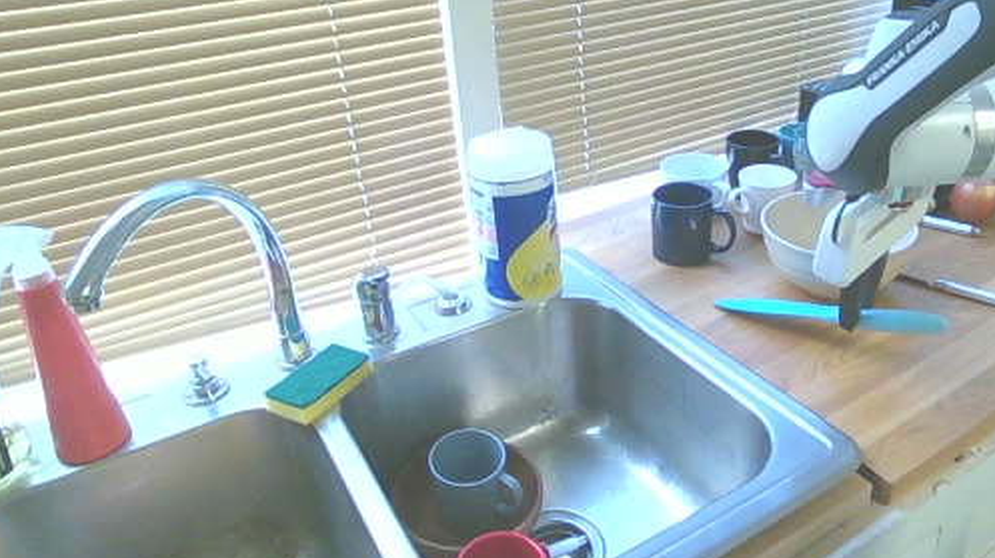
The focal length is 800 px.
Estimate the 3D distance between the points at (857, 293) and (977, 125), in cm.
26.3
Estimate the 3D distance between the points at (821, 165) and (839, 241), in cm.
12.2
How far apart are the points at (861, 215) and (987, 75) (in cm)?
24.7
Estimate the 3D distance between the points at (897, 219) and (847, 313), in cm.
11.9
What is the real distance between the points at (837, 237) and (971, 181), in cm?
13.0
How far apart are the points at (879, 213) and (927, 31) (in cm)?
26.6
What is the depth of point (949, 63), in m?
0.54
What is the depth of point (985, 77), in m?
0.53
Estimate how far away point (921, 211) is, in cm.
87.1
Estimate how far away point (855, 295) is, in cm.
84.8
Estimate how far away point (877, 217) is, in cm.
77.5
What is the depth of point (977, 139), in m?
0.64
